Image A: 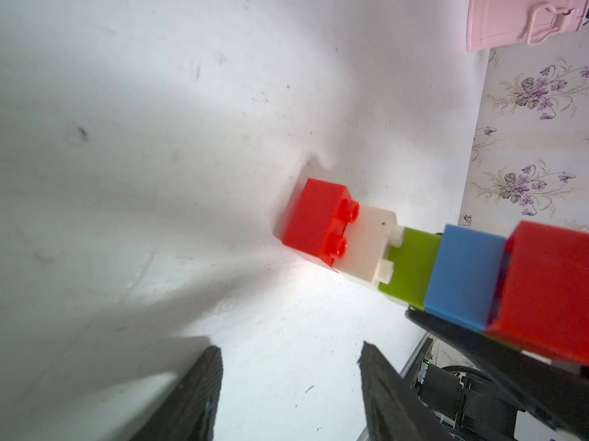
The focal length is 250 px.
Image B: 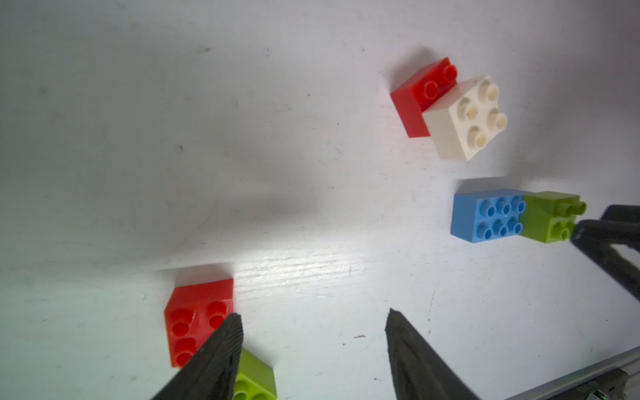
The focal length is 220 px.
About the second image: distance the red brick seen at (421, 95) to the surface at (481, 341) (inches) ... 9
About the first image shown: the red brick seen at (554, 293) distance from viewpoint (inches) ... 3
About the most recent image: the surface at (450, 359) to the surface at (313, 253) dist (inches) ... 7
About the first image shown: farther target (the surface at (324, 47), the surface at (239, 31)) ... surface at (324, 47)
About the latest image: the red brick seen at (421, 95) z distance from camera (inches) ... 5
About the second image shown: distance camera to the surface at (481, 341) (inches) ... 9
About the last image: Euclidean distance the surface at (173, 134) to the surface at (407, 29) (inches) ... 6
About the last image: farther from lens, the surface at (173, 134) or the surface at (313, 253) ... surface at (313, 253)
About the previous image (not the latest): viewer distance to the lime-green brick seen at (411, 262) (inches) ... 4
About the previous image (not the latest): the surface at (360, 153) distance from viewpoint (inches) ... 6
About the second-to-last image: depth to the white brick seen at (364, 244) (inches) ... 4
